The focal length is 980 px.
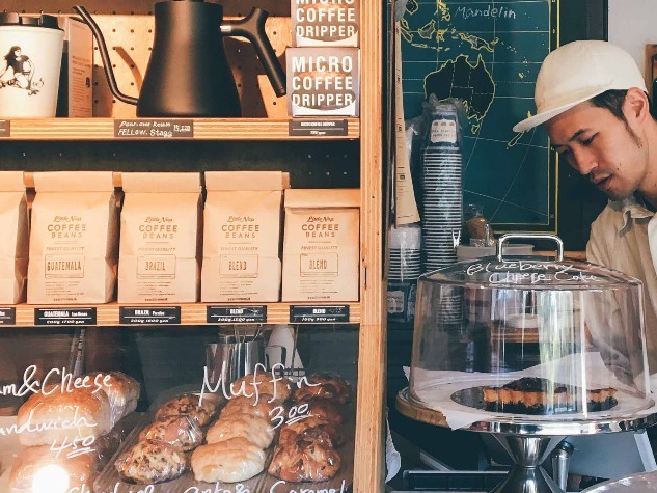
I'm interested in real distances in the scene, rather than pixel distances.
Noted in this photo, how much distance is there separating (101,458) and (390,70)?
1.02 m

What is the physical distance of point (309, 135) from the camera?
1.89m

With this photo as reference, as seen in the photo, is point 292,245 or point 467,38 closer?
point 292,245

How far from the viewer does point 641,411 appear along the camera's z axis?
69.7 inches

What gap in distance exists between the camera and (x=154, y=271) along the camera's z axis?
198 centimetres

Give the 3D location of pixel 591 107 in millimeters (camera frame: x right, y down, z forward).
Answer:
(629, -333, 2276)

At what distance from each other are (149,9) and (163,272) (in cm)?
74

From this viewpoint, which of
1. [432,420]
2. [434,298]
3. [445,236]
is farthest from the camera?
[445,236]

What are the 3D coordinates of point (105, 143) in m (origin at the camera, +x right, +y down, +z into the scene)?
(-0.53, -0.25, 2.40)

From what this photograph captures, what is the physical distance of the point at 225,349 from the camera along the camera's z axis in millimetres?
2052

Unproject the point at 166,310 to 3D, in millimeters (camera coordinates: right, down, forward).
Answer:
(-309, 122, 1943)

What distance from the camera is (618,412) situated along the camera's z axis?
1.77 m

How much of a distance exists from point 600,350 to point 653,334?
25.8 inches

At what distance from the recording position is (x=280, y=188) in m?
2.04

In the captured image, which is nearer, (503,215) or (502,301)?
(502,301)

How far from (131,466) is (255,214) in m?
0.53

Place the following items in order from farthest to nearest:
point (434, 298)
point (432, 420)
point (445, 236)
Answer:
1. point (445, 236)
2. point (434, 298)
3. point (432, 420)

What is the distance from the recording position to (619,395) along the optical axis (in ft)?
6.19

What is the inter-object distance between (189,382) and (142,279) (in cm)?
24

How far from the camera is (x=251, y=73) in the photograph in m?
2.36

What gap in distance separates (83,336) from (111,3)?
0.81 metres

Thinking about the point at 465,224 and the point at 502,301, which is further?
the point at 465,224

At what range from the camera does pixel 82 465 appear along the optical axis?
6.31 feet
